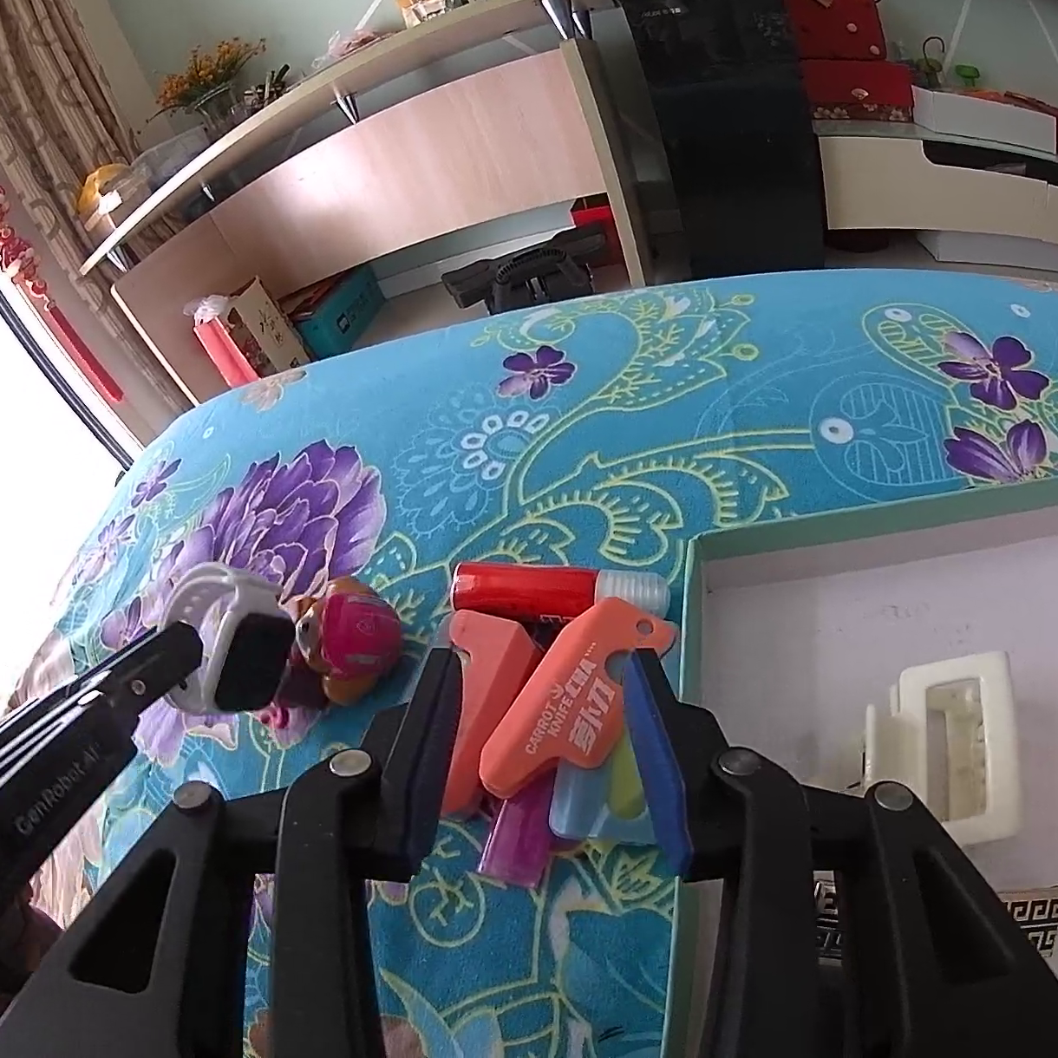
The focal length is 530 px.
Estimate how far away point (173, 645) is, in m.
0.152
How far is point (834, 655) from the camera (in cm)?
14.6
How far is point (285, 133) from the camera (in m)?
1.148
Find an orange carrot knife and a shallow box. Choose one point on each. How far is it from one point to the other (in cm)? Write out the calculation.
Orange carrot knife: at (582, 710), depth ≈ 14.1 cm
Shallow box: at (691, 623), depth ≈ 14.6 cm
Difference in the image plane ≈ 3.9 cm
Depth difference = 14.6 − 14.1 = 0.5 cm
Total distance = √(difference in the image plane² + depth difference²) = √(3.9² + 0.5²) = 3.9 cm
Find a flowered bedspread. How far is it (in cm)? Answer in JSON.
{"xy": [627, 382], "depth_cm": 25.2}
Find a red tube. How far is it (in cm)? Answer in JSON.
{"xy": [531, 589], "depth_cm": 18.2}
